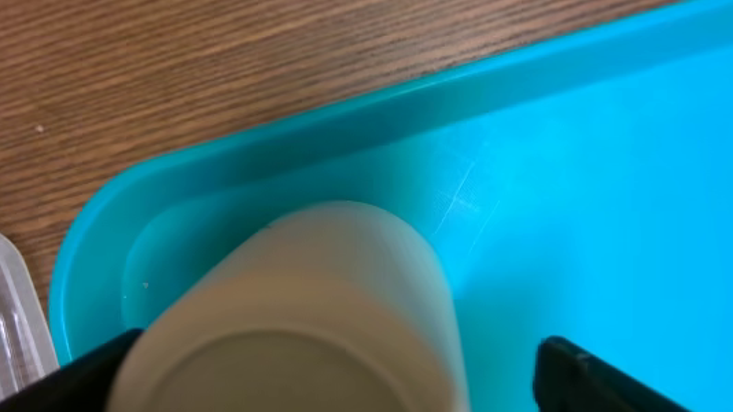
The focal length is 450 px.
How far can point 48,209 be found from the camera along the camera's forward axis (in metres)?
0.153

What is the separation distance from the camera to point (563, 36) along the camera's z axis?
0.132 m

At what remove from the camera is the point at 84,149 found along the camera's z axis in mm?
152

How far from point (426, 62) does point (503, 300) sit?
0.269 feet

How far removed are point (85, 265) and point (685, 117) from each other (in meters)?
0.199

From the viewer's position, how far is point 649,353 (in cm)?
14.6

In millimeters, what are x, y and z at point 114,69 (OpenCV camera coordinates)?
(-89, -48, 151)

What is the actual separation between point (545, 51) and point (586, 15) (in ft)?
0.093

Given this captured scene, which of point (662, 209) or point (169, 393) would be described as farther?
point (662, 209)

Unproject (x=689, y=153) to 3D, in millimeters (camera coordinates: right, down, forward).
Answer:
(102, -17, 144)

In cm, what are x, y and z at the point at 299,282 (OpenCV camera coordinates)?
(-1.0, 1.2, 6.9)

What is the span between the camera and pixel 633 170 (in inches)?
5.69

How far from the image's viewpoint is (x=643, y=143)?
144mm

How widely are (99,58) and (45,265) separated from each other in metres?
0.076

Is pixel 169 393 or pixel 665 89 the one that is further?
pixel 665 89

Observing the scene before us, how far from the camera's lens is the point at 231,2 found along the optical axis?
0.489ft

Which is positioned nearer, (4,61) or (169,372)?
(169,372)

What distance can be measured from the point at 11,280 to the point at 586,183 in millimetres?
195

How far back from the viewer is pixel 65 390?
65mm

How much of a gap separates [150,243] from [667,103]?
0.176m

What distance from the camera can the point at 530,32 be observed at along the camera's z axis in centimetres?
14.6
